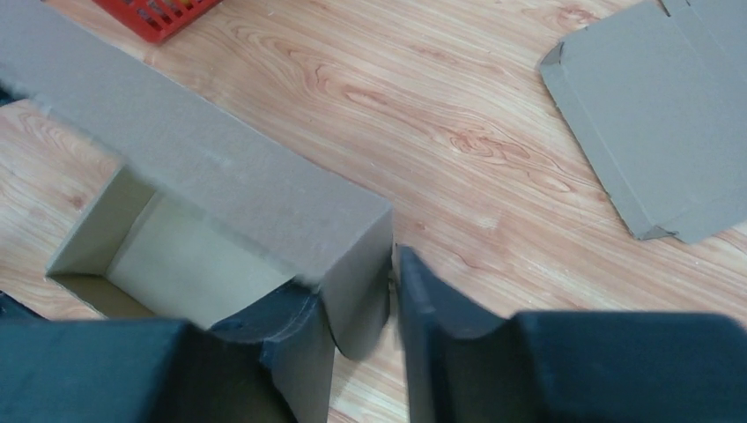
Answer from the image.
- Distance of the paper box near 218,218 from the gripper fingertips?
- 2 inches
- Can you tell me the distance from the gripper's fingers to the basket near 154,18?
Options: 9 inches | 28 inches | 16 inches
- 16 inches
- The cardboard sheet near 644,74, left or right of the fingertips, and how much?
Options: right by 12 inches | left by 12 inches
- right by 12 inches
